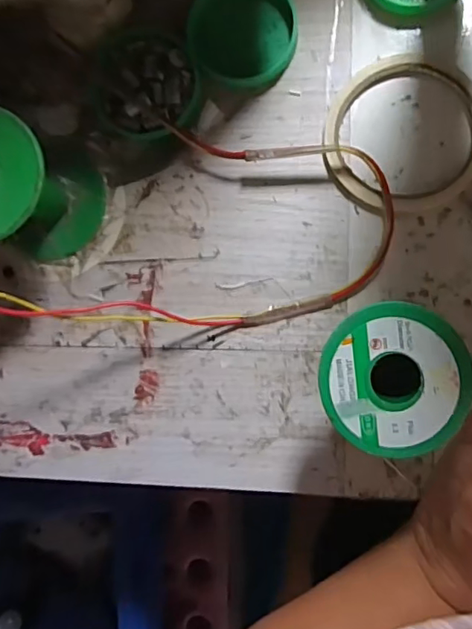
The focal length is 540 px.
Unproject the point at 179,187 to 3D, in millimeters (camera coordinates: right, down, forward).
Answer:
(-32, -79, 331)

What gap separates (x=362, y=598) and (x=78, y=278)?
24.6 centimetres

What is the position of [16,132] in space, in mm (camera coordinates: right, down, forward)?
(-104, -90, 273)

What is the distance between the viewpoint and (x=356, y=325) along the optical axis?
24.1cm

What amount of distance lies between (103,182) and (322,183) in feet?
0.440

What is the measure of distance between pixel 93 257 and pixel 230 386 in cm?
11.6

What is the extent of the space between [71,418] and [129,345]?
56 mm

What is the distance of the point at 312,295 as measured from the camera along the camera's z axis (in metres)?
0.313

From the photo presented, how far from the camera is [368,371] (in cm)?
24.1

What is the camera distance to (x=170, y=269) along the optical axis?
334 millimetres

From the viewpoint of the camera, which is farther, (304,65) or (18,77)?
(18,77)

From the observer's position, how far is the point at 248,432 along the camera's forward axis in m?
0.324

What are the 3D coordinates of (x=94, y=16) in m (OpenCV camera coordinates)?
(-0.078, -0.172, 0.309)

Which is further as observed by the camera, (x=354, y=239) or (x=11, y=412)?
(x=11, y=412)

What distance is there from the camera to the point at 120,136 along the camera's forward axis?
336 millimetres

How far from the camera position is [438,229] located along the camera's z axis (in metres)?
0.297

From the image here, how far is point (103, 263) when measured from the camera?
34.2 cm

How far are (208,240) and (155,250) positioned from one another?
0.111 ft

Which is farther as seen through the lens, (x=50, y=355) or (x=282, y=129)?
(x=50, y=355)

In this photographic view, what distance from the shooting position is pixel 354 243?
0.308m

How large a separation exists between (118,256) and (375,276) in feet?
0.514
